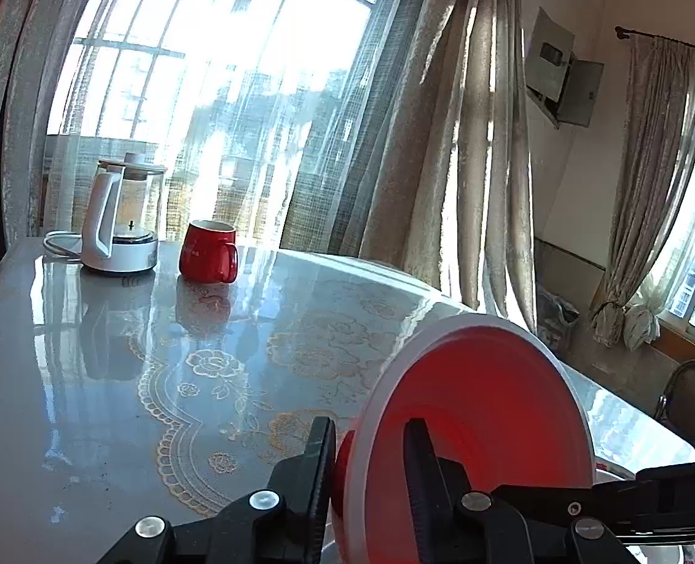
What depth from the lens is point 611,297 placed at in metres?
1.885

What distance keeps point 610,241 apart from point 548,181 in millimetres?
605

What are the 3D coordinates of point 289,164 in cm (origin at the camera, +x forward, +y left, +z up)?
(113.4, 18.1, 36.8)

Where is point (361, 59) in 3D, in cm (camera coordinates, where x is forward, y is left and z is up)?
(111.4, -3.5, 75.3)

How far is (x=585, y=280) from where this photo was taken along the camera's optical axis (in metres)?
2.163

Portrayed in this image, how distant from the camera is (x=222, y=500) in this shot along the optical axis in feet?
0.673

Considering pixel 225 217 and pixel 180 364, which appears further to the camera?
pixel 225 217

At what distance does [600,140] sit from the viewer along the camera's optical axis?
2055mm

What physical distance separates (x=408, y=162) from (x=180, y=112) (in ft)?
2.395

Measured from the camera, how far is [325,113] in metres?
1.129

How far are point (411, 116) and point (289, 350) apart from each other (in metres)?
0.973

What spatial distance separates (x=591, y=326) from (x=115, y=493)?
250.0 centimetres

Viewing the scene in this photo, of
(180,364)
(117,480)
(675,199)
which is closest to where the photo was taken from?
(117,480)

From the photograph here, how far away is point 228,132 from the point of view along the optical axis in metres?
1.012

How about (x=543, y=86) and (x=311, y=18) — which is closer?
(x=311, y=18)

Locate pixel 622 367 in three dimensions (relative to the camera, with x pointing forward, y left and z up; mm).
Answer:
(1854, -1715, -485)

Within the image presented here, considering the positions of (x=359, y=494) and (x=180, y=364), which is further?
(x=180, y=364)

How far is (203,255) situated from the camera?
0.543 m

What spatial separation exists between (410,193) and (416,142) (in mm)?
176

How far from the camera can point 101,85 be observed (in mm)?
856

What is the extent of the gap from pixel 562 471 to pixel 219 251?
0.527 metres

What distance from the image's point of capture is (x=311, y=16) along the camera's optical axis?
39.64 inches

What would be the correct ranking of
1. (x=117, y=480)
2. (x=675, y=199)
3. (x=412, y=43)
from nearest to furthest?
(x=117, y=480) → (x=412, y=43) → (x=675, y=199)
